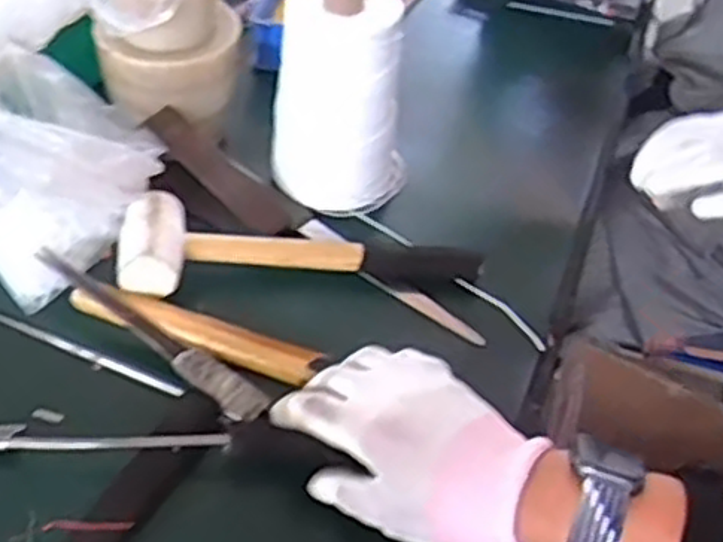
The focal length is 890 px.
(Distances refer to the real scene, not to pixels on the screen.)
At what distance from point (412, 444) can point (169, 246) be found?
24.3cm

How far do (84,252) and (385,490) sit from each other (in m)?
0.29

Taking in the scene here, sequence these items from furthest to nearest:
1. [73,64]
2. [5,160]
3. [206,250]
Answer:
[73,64] > [206,250] > [5,160]

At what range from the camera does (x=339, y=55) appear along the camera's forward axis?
65.3 cm

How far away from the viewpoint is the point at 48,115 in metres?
0.67

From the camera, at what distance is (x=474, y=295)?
0.66 metres

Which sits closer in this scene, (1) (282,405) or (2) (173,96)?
(1) (282,405)

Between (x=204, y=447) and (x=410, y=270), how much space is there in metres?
0.22

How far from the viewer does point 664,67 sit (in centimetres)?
105.0

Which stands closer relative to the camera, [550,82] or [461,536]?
[461,536]

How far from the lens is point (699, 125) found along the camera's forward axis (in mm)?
697

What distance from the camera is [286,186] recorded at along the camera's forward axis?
712mm

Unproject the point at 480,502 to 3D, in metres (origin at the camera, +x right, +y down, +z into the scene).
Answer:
(0.060, 0.117, 0.455)

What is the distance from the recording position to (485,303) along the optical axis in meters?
0.66

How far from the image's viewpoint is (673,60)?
1.03 meters

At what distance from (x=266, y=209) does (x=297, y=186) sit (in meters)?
0.04

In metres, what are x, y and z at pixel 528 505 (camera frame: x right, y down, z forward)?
(0.083, 0.117, 0.450)

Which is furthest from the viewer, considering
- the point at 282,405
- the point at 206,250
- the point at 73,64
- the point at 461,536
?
the point at 73,64

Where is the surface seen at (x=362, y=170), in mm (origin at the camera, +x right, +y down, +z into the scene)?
(1, -80, 704)

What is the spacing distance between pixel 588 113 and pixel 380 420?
53.8 cm

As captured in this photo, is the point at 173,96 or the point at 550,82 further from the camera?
the point at 550,82

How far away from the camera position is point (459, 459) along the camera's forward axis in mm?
459

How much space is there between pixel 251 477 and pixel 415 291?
191 millimetres
